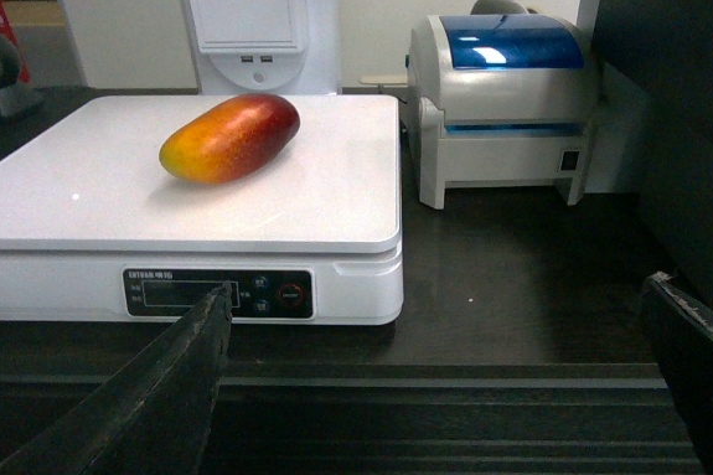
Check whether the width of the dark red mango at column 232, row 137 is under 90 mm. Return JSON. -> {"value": true}
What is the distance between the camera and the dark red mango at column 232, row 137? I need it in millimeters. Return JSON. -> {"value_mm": 377}
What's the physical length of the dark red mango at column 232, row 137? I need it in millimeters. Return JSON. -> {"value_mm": 111}
